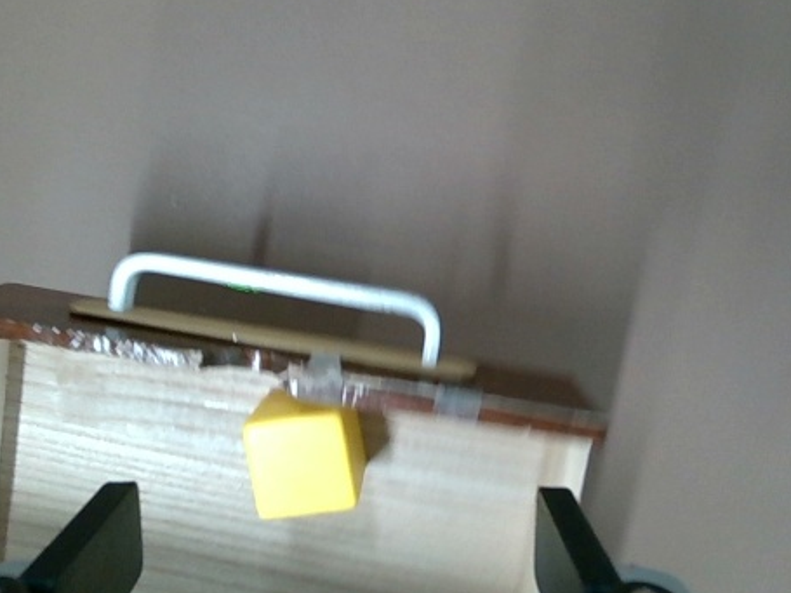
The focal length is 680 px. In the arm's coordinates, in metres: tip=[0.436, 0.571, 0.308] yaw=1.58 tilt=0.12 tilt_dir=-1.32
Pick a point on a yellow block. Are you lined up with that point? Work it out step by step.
Yellow block: pixel (305, 447)
Spot straight below the gripper: (420, 277)
Gap right in the image ≈ -0.046 m
Gap up in the image ≈ -0.055 m
Image right, in the arm's axes = (cos(yaw), sin(yaw)) = (cos(1.58), sin(1.58)) = (-0.009, 1.000)
Image up, in the arm's axes = (-sin(yaw), cos(yaw)) = (-1.000, -0.009)
Move = gap right × image right + gap up × image up = -0.046 × (-0.009, 1.000) + (-0.055) × (-1.000, -0.009) = (0.055, -0.046) m
Goal = tip + move = (0.436, 0.571) + (0.055, -0.046) = (0.491, 0.525) m
Distance to move = √(0.055² + (-0.046)²) = 0.072 m
Lined up (within 0.02 m)? 0.072 ≥ 0.02, so no
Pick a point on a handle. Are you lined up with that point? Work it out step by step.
Handle: pixel (346, 294)
Spot straight below the gripper: (420, 277)
Gap right in the image ≈ -0.027 m
Gap up in the image ≈ 0.017 m (as if seen from straight overhead; perspective puts the point's pixel below the landing spot)
Image right, in the arm's axes = (cos(yaw), sin(yaw)) = (cos(1.58), sin(1.58)) = (-0.009, 1.000)
Image up, in the arm's axes = (-sin(yaw), cos(yaw)) = (-1.000, -0.009)
Move = gap right × image right + gap up × image up = -0.027 × (-0.009, 1.000) + 0.017 × (-1.000, -0.009) = (-0.017, -0.027) m
Goal = tip + move = (0.436, 0.571) + (-0.017, -0.027) = (0.419, 0.544) m
Distance to move = √((-0.017)² + (-0.027)²) = 0.032 m
Lined up (within 0.02 m)? 0.032 ≥ 0.02, so no
